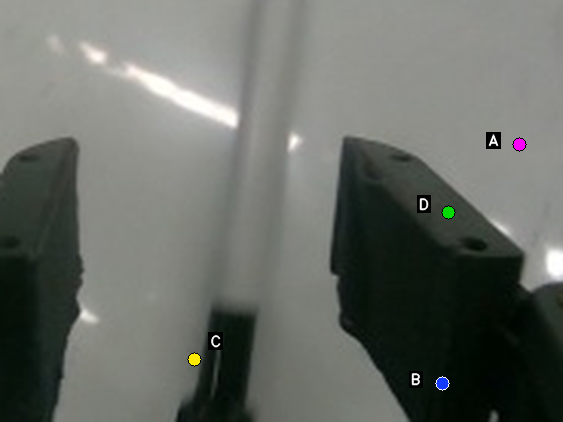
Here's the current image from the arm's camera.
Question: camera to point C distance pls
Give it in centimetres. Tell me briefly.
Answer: About 14.9 cm.

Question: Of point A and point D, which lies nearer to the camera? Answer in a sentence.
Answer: Point D is nearer the lens.

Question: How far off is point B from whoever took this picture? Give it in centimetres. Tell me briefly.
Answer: Roughly 8.3 cm.

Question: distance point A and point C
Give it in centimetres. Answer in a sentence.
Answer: That's roughly 8.1 cm.

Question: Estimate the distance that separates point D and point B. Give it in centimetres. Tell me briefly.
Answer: Roughly 2.0 cm.

